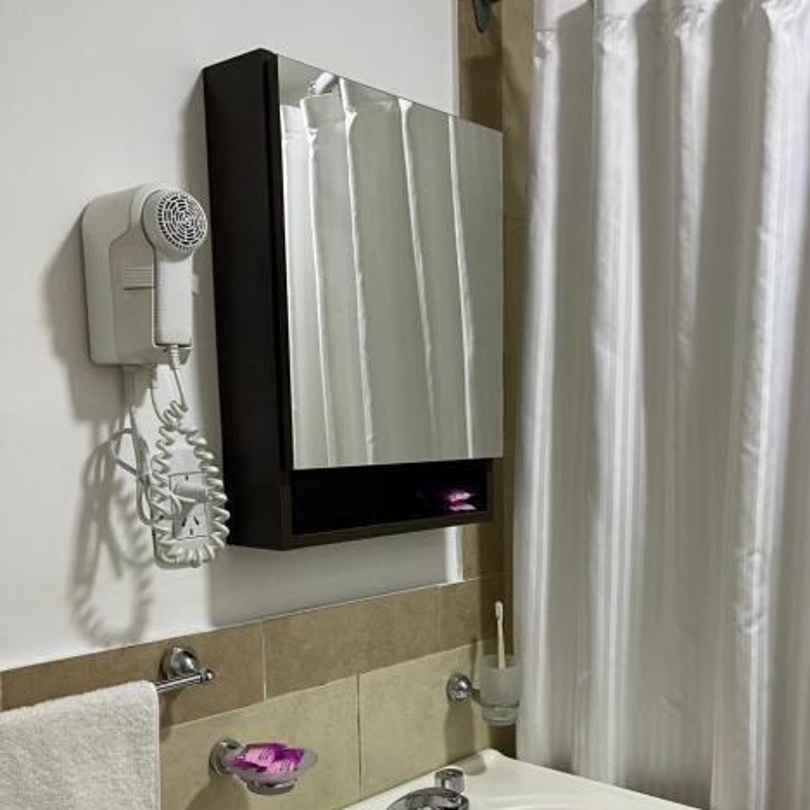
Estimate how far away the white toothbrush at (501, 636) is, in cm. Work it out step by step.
Edges: (498, 601), (502, 670)
Actual span parallel to the image plane ≈ 12.2 cm
Span in the image = √((502 - 498)² + (670 - 601)²) = 69 px
Focal length ≈ 1030 px
Depth = focal length × actual span / span in the image = 1030 × 12.2 / 69 = 182.1 cm
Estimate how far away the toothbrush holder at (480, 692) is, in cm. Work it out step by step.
Edges: (445, 691), (520, 691)
Actual span parallel to the image plane ≈ 13.1 cm
Span in the image = 520 - 445 = 75 px
Depth = focal length × actual span / span in the image = 1030 × 13.1 / 75 = 179.9 cm
